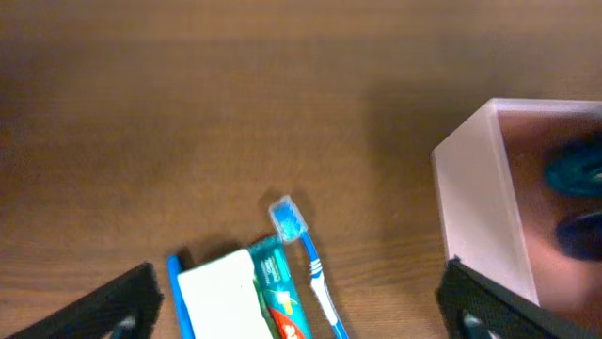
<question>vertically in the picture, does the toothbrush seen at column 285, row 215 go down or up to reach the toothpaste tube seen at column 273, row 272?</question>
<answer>Down.</answer>
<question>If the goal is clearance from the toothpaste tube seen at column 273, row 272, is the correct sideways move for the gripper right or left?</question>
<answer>Right.</answer>
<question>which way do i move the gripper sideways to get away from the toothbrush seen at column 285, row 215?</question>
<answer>Right.</answer>
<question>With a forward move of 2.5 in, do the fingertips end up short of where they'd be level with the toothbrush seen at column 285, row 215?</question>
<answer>Yes.</answer>
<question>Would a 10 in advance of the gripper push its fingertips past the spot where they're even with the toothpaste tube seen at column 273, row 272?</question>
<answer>Yes.</answer>
